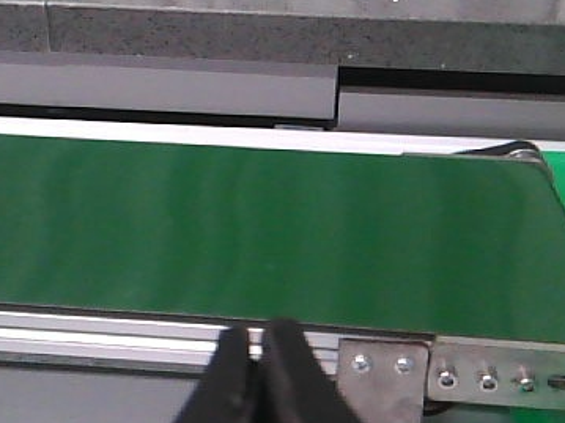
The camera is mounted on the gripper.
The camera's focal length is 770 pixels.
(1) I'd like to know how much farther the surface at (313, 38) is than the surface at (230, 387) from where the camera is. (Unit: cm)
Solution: 47.1 cm
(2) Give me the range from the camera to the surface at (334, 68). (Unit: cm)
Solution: 59.0 cm
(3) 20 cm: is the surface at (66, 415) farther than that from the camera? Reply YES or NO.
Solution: YES
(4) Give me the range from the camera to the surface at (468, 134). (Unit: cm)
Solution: 61.7 cm
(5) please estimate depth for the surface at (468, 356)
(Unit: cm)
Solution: 29.0 cm
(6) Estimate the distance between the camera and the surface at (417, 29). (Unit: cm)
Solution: 55.6 cm
